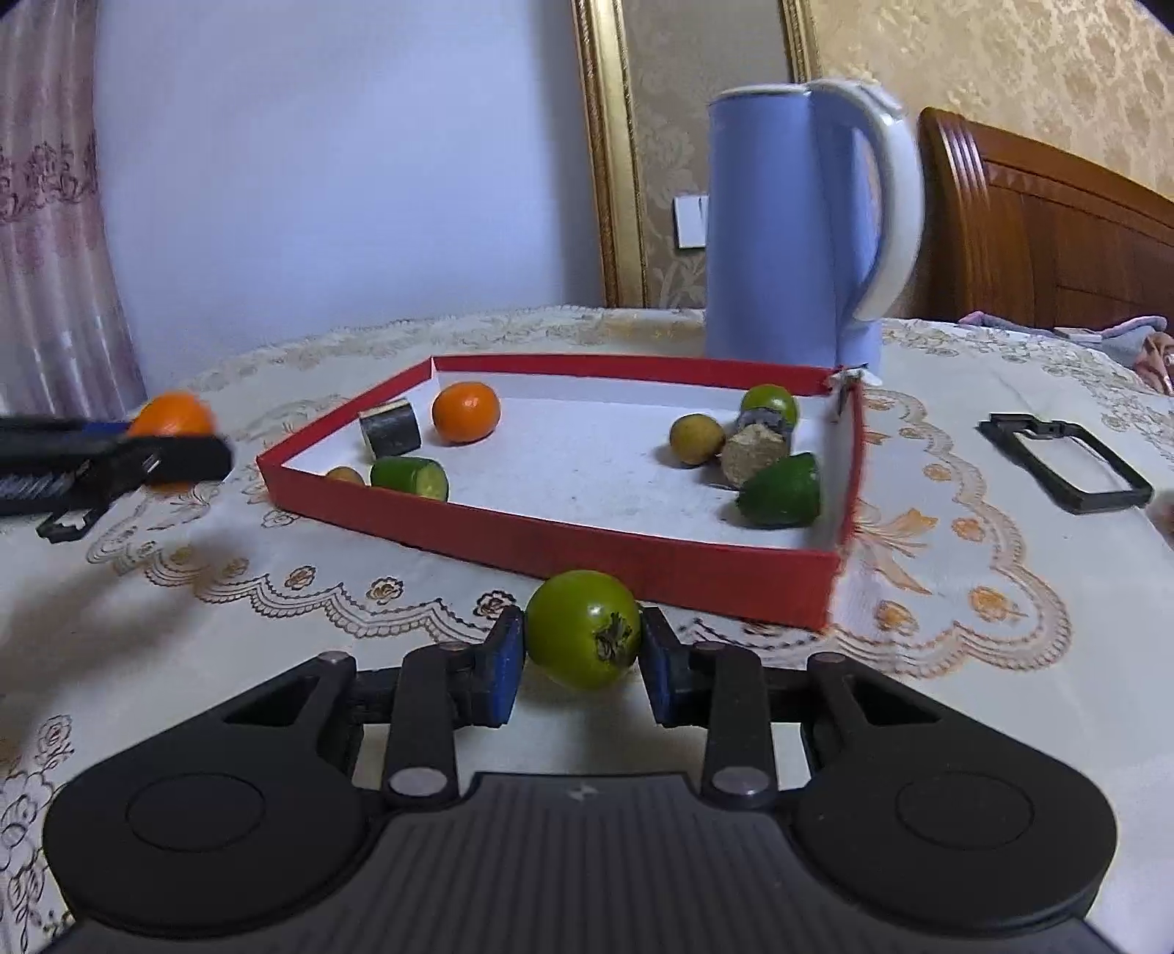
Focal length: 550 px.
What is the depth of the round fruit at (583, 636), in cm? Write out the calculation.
Real size: about 3.0 cm
Edges: (582, 570), (585, 690)
Apparent size = sqrt((585 - 582)^2 + (690 - 570)^2) = 120 px
Depth = focal length * real size / apparent size = 550 * 3.0 / 120 = 13.8 cm
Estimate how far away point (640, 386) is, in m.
0.37
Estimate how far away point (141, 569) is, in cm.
26.1
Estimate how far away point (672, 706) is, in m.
0.09
